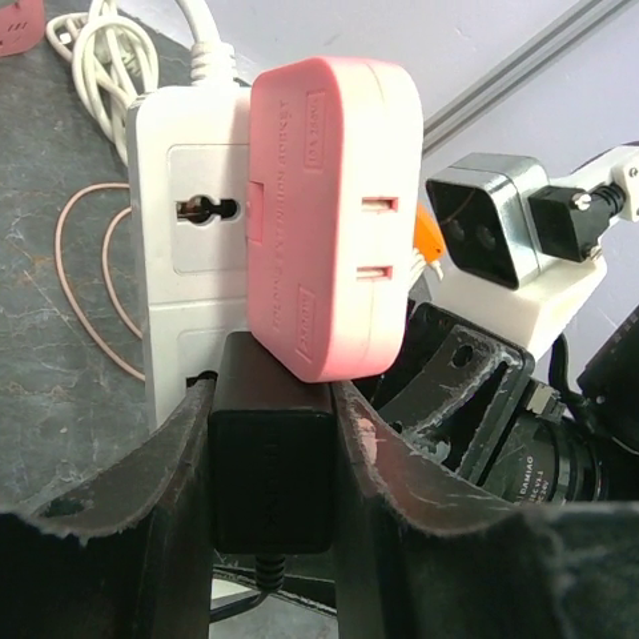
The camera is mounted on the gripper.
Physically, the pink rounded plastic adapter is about 6.2 cm in length.
